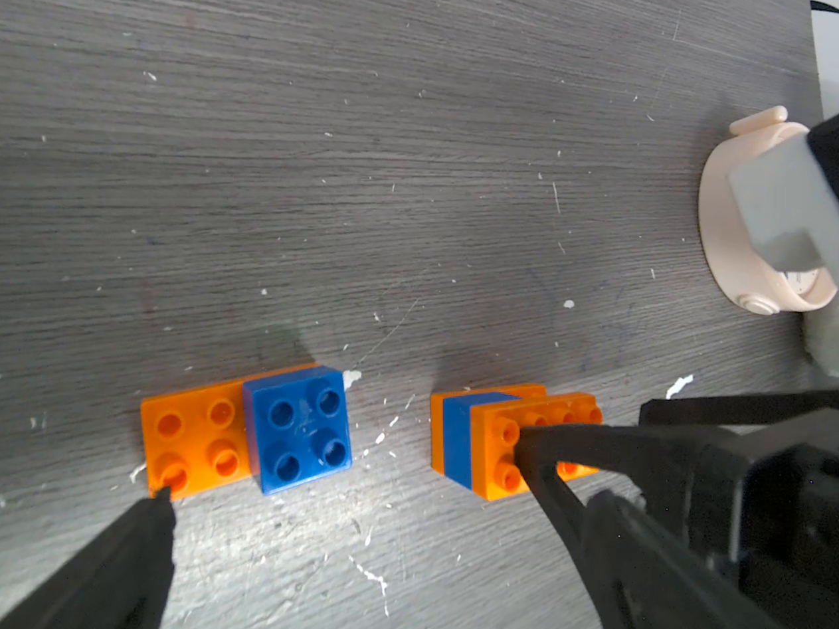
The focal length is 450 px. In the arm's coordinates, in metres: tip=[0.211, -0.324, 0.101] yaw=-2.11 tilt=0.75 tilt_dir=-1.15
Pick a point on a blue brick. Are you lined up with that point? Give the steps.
Blue brick: pixel (296, 405)
Spot straight below the gripper: (290, 463)
Error right in the image ~ 0.002 m
Error up in the image ~ 0.016 m
Image right, in the arm's axes = (cos(yaw), sin(yaw)) = (cos(-2.11), sin(-2.11)) = (-0.513, -0.858)
Image up, in the arm's axes = (-sin(yaw), cos(yaw)) = (0.858, -0.513)
Move = error right * image right + error up * image up = 0.002 * (-0.513, -0.858) + 0.016 * (0.858, -0.513) = (0.013, -0.010) m
Goal = tip + move = (0.211, -0.324) + (0.013, -0.010) = (0.224, -0.334) m
Length of the move = sqrt(0.013**2 + (-0.010)**2) = 0.016 m
Lined up (within 0.02 m)? 0.016 < 0.02, so yes
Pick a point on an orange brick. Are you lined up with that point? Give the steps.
Orange brick: pixel (500, 422)
Spot straight below the gripper: (290, 463)
Error right in the image ~ 0.077 m
Error up in the image ~ 0.008 m
Image right, in the arm's axes = (cos(yaw), sin(yaw)) = (cos(-2.11), sin(-2.11)) = (-0.513, -0.858)
Image up, in the arm's axes = (-sin(yaw), cos(yaw)) = (0.858, -0.513)
Move = error right * image right + error up * image up = 0.077 * (-0.513, -0.858) + 0.008 * (0.858, -0.513) = (-0.033, -0.070) m
Goal = tip + move = (0.211, -0.324) + (-0.033, -0.070) = (0.178, -0.394) m
Length of the move = sqrt((-0.033)**2 + (-0.070)**2) = 0.077 m
Lined up (within 0.02 m)? 0.077 >= 0.02, so no
